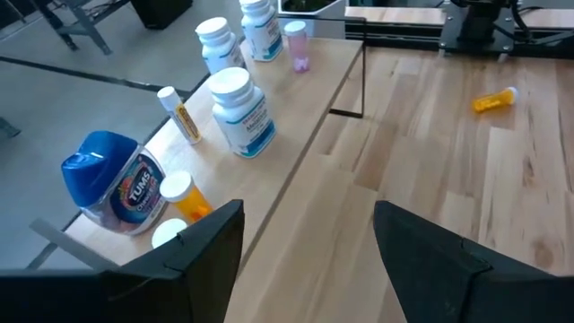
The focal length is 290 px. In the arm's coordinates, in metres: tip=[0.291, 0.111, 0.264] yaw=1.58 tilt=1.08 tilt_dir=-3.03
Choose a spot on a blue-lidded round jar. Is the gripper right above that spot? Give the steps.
Blue-lidded round jar: at (112, 180)
Spot straight below the gripper: below the picture
Gap right in the picture ≈ -0.168 m
Gap up in the picture ≈ 0.087 m
Picture right, in the arm's axes = (cos(yaw), sin(yaw)) = (cos(1.58), sin(1.58)) = (-0.009, 1.000)
Picture up, in the arm's axes = (-sin(yaw), cos(yaw)) = (-1.000, -0.009)
Move = gap right · picture right + gap up · picture up = -0.168 · (-0.009, 1.000) + 0.087 · (-1.000, -0.009) = (-0.085, -0.169) m
New position = tip + move = (0.291, 0.111) + (-0.085, -0.169) = (0.206, -0.058) m
Distance to move = √((-0.085)² + (-0.169)²) = 0.189 m
Lined up (within 0.02 m)? 0.189 ≥ 0.02, so no
